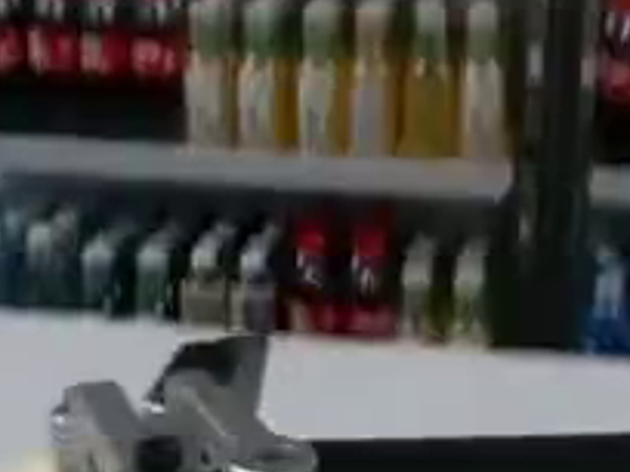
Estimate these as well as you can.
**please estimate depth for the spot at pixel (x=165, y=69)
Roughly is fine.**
I'd say 135 centimetres.

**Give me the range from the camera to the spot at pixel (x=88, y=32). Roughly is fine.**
Approximately 135 centimetres.

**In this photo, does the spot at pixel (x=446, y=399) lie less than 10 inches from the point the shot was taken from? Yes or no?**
No.

